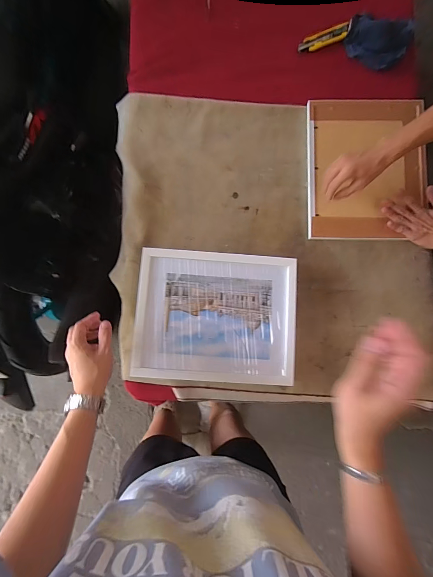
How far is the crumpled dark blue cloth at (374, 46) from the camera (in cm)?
70.5
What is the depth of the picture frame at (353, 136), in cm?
67.5
